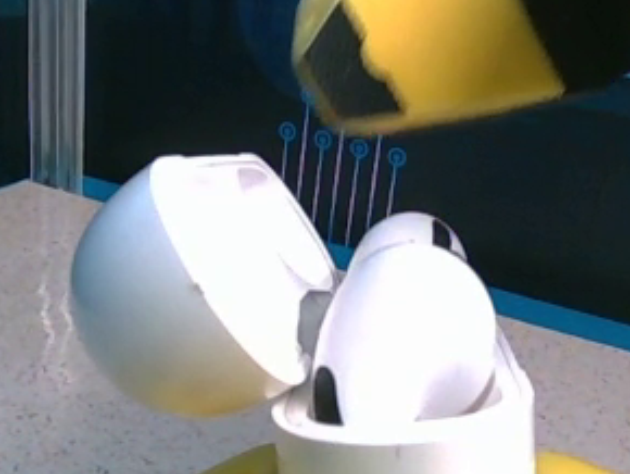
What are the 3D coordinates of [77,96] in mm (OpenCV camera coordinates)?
(-237, -142, 873)

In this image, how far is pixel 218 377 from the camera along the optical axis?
6.5 centimetres

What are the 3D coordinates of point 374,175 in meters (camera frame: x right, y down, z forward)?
(0.055, -0.056, 0.765)

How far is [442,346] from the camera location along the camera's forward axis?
2.56 inches

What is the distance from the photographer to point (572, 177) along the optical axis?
0.683m

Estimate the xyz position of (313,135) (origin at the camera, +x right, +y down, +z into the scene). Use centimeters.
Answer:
(0.0, -9.3, 78.0)

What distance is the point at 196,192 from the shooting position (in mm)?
71

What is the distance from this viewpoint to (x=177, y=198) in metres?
0.067

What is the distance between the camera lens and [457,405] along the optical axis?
0.065 m

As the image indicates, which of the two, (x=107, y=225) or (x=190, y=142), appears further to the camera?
(x=190, y=142)

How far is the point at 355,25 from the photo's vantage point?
0.488 feet

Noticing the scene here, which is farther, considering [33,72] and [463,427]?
[33,72]

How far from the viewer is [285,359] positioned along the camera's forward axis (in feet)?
0.222

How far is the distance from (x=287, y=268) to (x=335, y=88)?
7.7 cm

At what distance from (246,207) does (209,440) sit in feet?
1.452

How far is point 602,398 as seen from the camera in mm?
571

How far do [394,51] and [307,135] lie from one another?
63.4 centimetres

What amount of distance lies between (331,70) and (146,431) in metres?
0.398

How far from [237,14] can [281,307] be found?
0.741 meters
